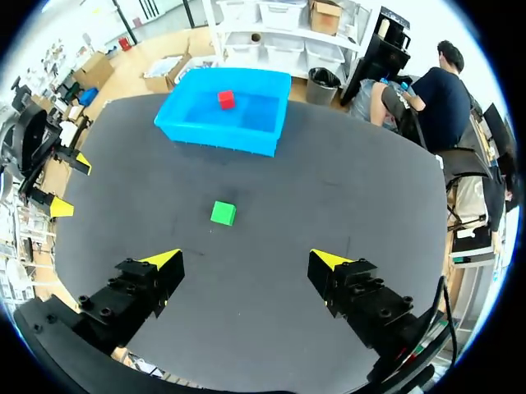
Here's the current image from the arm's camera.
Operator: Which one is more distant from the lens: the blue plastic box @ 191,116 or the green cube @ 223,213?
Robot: blue plastic box
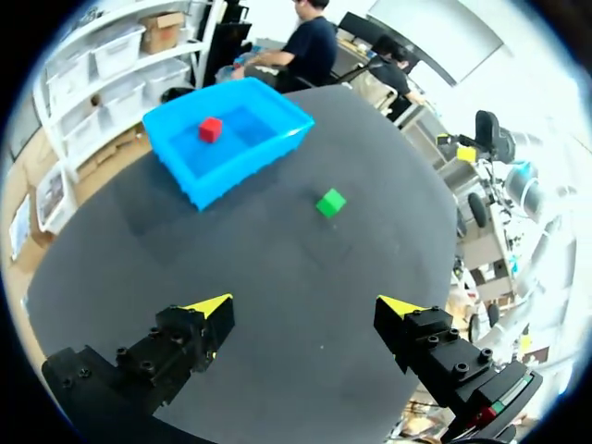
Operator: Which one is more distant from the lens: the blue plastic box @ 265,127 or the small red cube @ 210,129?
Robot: blue plastic box
